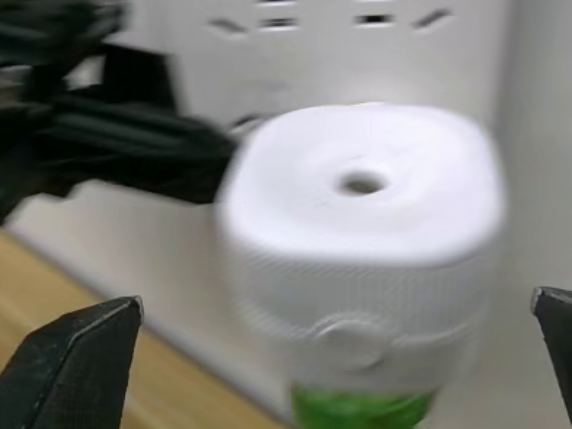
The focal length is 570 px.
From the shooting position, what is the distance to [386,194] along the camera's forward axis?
0.391 feet

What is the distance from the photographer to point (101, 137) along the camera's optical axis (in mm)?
163

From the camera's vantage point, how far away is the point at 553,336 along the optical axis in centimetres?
9.4

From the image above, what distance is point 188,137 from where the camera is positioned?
0.162 m

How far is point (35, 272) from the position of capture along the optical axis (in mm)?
497

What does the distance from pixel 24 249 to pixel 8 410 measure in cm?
50.7

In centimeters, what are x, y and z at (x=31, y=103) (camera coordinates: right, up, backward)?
(-7.2, 3.1, -16.2)

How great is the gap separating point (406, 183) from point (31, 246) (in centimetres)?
48.5

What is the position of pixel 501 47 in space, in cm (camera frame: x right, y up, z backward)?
(5.4, 4.1, -14.3)

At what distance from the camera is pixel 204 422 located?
1.213ft

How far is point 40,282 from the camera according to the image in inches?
19.16

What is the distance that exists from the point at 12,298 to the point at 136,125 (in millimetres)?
374

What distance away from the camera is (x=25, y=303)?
0.468 metres

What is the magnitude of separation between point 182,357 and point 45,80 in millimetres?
290

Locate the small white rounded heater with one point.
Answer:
(360, 233)
